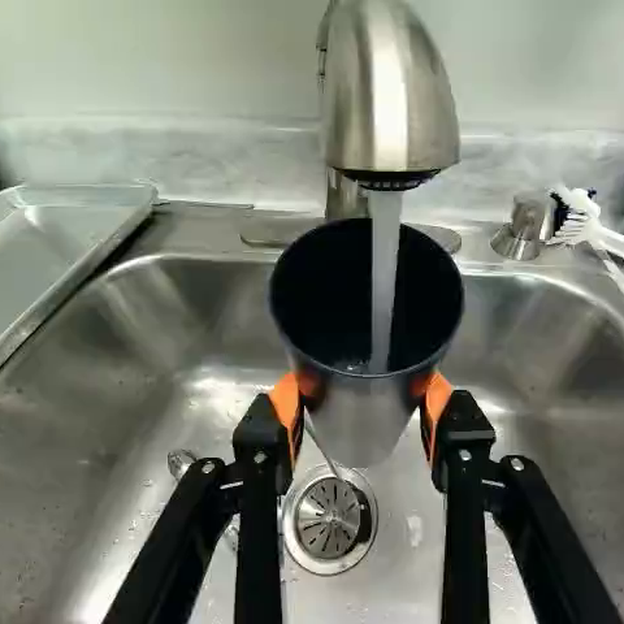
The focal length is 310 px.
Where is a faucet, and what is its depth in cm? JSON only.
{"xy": [389, 124], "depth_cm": 10.0}
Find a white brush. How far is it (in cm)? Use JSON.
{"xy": [583, 226], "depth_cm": 33.7}
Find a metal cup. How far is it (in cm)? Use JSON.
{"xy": [323, 330], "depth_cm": 15.0}
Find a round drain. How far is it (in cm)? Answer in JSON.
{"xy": [328, 510], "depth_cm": 37.9}
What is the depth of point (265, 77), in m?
0.35
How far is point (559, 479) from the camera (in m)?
0.35
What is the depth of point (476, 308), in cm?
36.4
